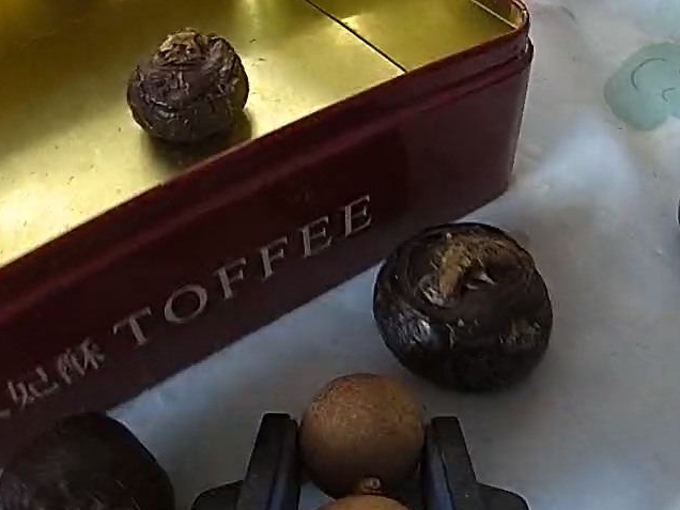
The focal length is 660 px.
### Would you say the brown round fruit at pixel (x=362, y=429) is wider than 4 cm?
No

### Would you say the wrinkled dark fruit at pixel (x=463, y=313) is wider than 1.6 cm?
Yes

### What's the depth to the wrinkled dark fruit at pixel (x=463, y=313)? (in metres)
0.125 m

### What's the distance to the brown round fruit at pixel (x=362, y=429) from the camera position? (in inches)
4.3 in

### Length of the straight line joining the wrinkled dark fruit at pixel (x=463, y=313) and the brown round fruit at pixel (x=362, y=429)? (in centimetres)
3.1 cm

